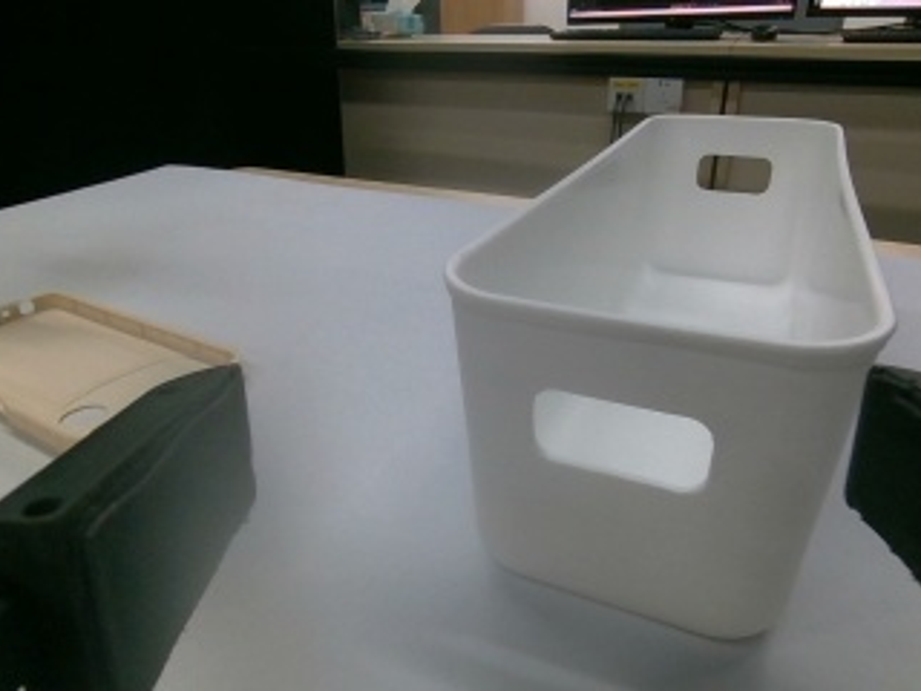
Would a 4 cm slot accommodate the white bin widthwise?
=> no
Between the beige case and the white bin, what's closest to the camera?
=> white bin
